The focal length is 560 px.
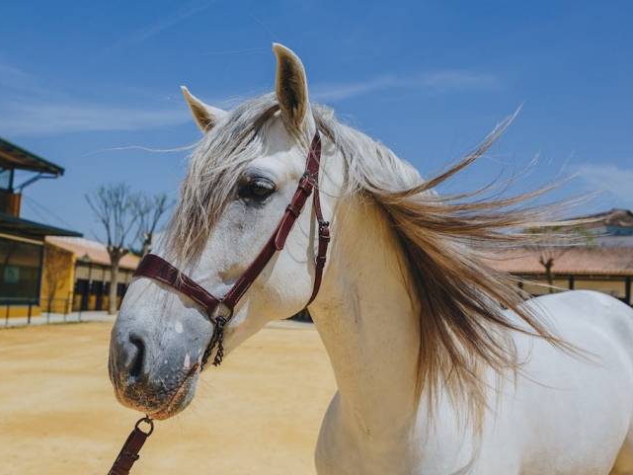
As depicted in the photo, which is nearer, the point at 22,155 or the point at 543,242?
the point at 543,242

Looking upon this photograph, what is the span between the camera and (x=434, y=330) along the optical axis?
1850mm

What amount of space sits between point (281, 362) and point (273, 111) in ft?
38.8

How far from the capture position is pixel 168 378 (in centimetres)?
132

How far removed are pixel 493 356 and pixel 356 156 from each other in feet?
2.72

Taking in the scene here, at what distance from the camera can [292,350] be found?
53.3 feet

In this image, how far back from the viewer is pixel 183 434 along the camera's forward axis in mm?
6405

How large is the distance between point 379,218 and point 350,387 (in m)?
0.55

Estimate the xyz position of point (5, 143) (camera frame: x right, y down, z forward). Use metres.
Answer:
(-12.44, -3.75, 22.26)

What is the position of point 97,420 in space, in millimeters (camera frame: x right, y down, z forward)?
(-2711, 2258, 6899)

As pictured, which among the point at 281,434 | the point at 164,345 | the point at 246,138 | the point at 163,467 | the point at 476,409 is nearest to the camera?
the point at 164,345

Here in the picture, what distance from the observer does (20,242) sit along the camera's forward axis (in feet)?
79.9

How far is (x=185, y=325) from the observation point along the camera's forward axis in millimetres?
1372

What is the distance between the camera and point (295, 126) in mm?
1635

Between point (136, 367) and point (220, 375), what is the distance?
9622 millimetres

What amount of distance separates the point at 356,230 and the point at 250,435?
5.18m

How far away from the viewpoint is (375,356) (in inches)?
69.7

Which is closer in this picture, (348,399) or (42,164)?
(348,399)

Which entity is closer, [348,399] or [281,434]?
[348,399]

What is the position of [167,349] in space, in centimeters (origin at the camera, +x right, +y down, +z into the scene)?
(-36, 27, 133)

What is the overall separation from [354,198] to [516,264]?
30352 mm

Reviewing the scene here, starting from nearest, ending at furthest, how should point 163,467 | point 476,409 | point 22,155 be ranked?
point 476,409 < point 163,467 < point 22,155

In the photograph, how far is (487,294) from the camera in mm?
1881
